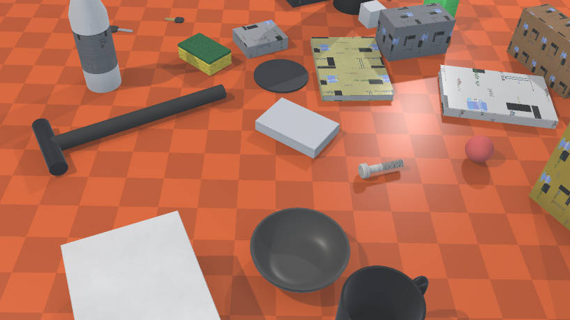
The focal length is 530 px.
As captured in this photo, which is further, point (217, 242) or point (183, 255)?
point (217, 242)

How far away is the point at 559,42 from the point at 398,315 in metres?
0.625

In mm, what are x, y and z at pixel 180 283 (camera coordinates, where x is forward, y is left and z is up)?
(563, 110, -130)

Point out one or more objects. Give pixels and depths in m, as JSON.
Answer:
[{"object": "ball", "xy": [479, 149], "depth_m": 0.820}, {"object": "box", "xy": [259, 38], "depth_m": 1.026}, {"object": "hammer", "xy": [114, 126], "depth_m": 0.841}, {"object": "book", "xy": [496, 96], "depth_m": 0.945}]

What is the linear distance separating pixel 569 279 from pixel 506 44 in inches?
22.32

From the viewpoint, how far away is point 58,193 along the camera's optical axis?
76.4 centimetres

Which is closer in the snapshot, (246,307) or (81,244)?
(81,244)

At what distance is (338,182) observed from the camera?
0.805 metres

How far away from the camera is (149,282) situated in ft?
1.842

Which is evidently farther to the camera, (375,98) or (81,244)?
(375,98)

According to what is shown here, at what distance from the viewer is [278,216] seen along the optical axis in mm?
715

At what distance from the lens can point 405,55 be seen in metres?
1.039

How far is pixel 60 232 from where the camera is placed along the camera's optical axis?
2.351 feet

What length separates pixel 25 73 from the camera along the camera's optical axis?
3.149 ft

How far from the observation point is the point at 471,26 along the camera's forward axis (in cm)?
114.6

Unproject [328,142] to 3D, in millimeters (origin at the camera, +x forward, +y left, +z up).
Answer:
(862, -70, 29)

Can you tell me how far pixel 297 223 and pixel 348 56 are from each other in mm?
424

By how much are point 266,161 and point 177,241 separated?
262 mm
